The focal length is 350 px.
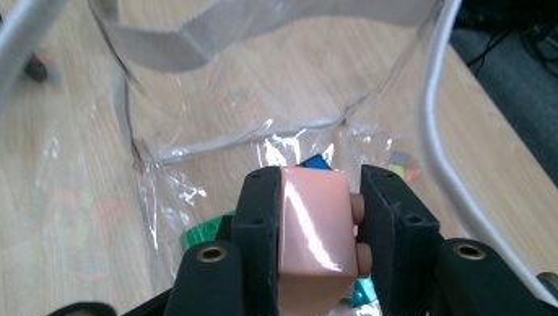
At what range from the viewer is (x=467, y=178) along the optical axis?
349 mm

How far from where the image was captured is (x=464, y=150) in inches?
14.36

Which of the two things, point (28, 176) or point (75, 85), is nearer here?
point (28, 176)

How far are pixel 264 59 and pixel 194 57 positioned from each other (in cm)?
22.4

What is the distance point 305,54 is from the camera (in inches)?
15.34

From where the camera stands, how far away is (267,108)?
348 mm

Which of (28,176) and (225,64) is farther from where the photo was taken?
(225,64)

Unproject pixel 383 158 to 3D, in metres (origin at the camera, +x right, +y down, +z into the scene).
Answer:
(0.102, 0.001, 0.342)

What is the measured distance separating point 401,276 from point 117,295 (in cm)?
23.9

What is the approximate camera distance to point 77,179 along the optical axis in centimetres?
28.7

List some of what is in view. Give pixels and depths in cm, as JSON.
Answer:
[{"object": "pink building block", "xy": [316, 225], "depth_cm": 8.7}]

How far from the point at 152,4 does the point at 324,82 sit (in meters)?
0.20

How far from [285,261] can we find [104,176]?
0.26 metres

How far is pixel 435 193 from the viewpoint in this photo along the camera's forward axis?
334 millimetres

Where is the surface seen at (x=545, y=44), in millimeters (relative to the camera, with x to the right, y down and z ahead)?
(1195, -507, 1552)

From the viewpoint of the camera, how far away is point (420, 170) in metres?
0.34

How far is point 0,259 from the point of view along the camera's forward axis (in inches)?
9.89

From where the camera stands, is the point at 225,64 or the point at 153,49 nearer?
the point at 153,49
